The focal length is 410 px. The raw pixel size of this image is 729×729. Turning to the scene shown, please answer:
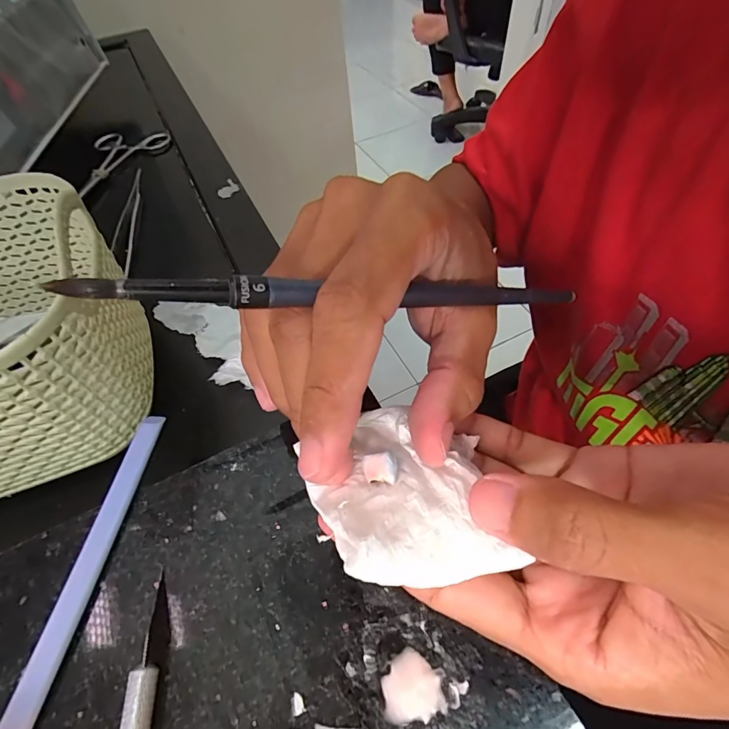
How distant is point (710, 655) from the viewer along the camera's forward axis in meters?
0.09

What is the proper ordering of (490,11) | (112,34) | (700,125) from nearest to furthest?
(700,125) → (112,34) → (490,11)

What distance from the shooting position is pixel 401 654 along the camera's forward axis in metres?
0.12

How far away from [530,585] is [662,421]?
0.617 ft

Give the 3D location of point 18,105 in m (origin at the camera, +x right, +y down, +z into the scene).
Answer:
(-0.262, -0.196, 0.309)

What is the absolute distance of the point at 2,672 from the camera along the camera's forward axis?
12.8cm

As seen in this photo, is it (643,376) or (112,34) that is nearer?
(643,376)

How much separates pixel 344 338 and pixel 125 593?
119 millimetres

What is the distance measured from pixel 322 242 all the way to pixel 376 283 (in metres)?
0.03

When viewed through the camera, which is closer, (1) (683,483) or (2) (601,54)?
(1) (683,483)

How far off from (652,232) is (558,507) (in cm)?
18.3

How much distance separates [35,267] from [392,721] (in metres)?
0.25

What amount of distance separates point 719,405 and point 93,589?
0.28 meters

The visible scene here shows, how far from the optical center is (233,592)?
5.36 inches

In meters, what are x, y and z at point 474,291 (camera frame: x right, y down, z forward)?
(0.038, -0.025, 0.141)

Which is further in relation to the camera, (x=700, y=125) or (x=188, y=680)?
(x=700, y=125)

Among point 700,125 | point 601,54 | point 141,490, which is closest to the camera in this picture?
point 141,490

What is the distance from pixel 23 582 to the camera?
143 mm

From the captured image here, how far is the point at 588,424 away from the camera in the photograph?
28.9cm

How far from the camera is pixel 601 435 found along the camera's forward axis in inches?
11.13

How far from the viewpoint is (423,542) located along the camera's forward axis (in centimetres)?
11.0

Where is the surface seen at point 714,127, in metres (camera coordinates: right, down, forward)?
(0.150, -0.102, 0.175)

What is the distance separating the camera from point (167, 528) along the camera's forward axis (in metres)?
0.15
